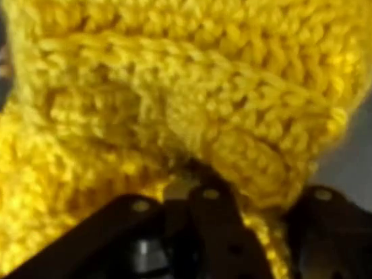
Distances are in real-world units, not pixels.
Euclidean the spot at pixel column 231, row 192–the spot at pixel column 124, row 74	4 cm
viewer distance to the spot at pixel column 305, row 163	13 cm
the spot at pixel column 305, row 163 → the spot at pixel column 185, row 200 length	3 cm
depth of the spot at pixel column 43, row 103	13 cm
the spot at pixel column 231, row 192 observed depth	13 cm
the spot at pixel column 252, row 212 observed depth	13 cm
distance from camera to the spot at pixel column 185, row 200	13 cm
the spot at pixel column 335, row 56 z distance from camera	13 cm
